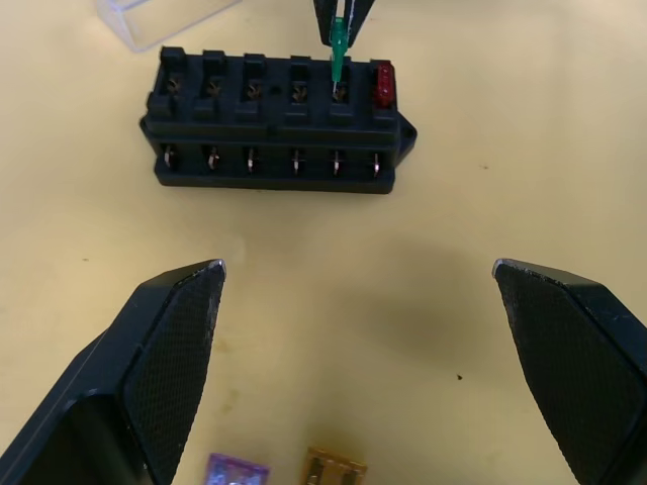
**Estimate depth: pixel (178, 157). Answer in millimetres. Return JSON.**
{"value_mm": 147}

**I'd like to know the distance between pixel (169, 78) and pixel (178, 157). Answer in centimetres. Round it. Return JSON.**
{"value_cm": 3}

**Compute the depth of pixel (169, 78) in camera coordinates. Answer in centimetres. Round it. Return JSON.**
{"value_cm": 14}

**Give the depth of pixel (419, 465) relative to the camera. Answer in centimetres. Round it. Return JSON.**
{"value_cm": 11}

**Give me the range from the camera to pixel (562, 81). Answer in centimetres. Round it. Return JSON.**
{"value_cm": 18}

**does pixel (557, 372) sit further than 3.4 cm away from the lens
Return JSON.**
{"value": true}

